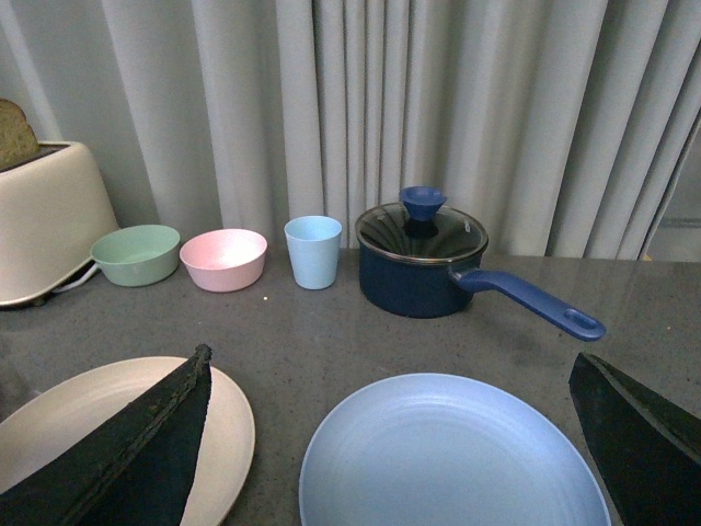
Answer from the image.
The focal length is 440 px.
In the plane perpendicular to the gripper's axis, the tool must move to align with the light blue plate @ (436, 449) by 6.6 cm right and 25.7 cm down.
The light blue plate @ (436, 449) lies ahead of the gripper tips, along the gripper axis, by 17.3 cm.
